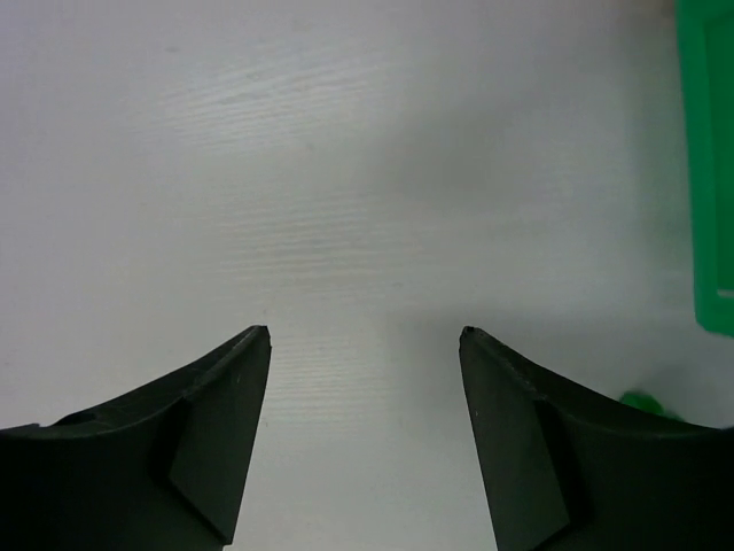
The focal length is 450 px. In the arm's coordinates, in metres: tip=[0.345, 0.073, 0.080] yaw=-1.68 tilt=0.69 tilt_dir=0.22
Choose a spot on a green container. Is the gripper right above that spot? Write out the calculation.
Green container: pixel (704, 20)
Where the gripper would land: (406, 283)
Gap right in the picture: about 0.101 m
Gap up in the picture: about 0.100 m
Picture right, in the arm's axes = (cos(yaw), sin(yaw)) = (cos(-1.68), sin(-1.68)) = (-0.109, -0.994)
Picture up, in the arm's axes = (-sin(yaw), cos(yaw)) = (0.994, -0.109)
Move = gap right * picture right + gap up * picture up = 0.101 * (-0.109, -0.994) + 0.100 * (0.994, -0.109) = (0.088, -0.111) m
New position = tip + move = (0.345, 0.073) + (0.088, -0.111) = (0.433, -0.038) m
Distance to move = sqrt(0.088^2 + (-0.111)^2) = 0.142 m
Lined up (within 0.02 m)? 0.142 >= 0.02, so no
